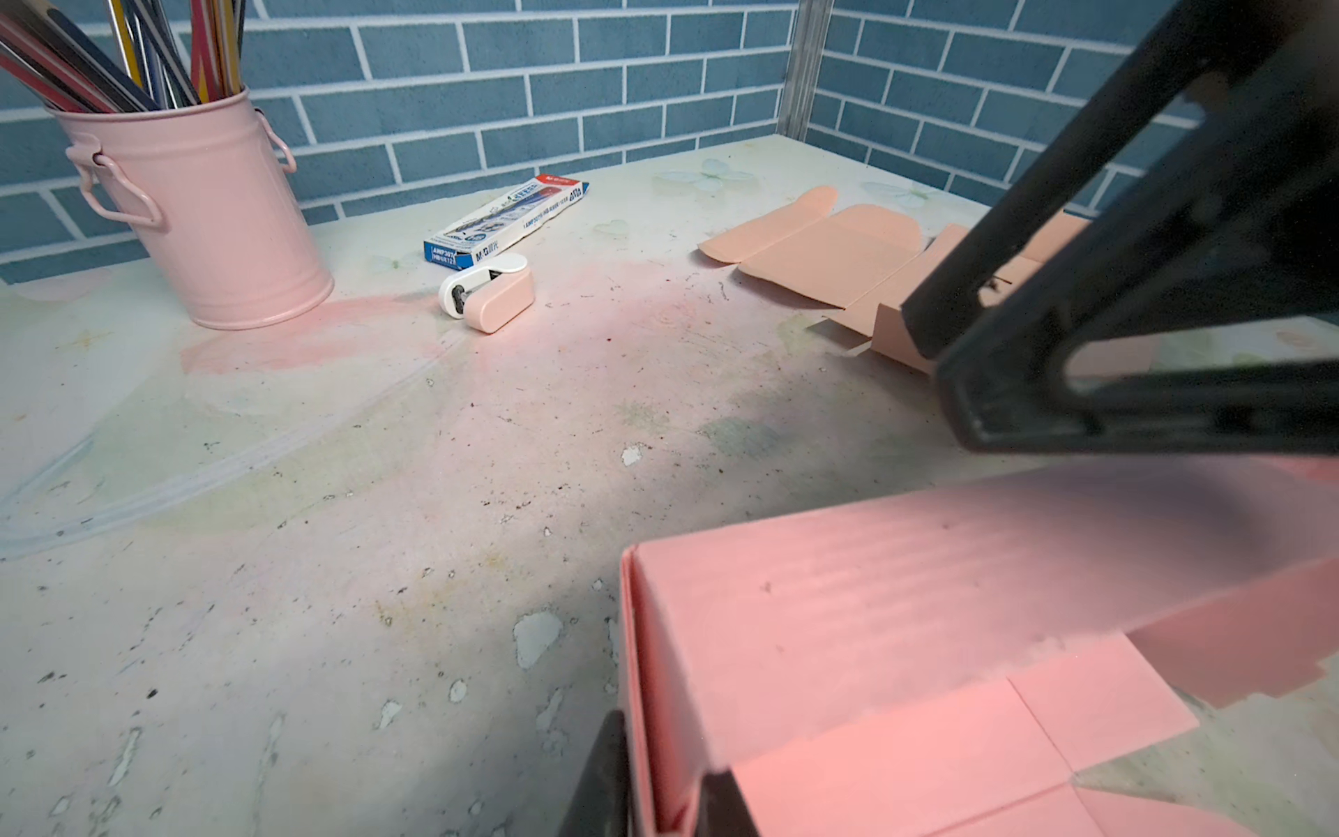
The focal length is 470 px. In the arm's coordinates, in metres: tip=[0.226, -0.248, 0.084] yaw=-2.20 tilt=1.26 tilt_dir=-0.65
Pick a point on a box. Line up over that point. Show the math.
Box: pixel (513, 216)
Where the gripper would land: (647, 729)
Gap right in the image ≈ -0.117 m
Gap up in the image ≈ 0.424 m
Image right, in the arm's axes = (cos(yaw), sin(yaw)) = (cos(-2.20), sin(-2.20)) = (-0.589, -0.808)
Image up, in the arm's axes = (-sin(yaw), cos(yaw)) = (0.808, -0.589)
Move = gap right * image right + gap up * image up = -0.117 * (-0.589, -0.808) + 0.424 * (0.808, -0.589) = (0.412, -0.155) m
New position = tip + move = (0.226, -0.248) + (0.412, -0.155) = (0.638, -0.403) m
Length of the move = sqrt(0.412^2 + (-0.155)^2) = 0.440 m
Lined up already (within 0.02 m)? 0.440 >= 0.02, so no
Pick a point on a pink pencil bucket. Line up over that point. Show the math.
Pink pencil bucket: pixel (188, 169)
Where the gripper would land: (647, 729)
Gap right in the image ≈ -0.259 m
Gap up in the image ≈ 0.271 m
Image right, in the arm's axes = (cos(yaw), sin(yaw)) = (cos(-2.20), sin(-2.20)) = (-0.589, -0.808)
Image up, in the arm's axes = (-sin(yaw), cos(yaw)) = (0.808, -0.589)
Move = gap right * image right + gap up * image up = -0.259 * (-0.589, -0.808) + 0.271 * (0.808, -0.589) = (0.372, 0.050) m
New position = tip + move = (0.226, -0.248) + (0.372, 0.050) = (0.598, -0.198) m
Length of the move = sqrt(0.372^2 + 0.050^2) = 0.375 m
Lined up already (within 0.02 m)? 0.375 >= 0.02, so no
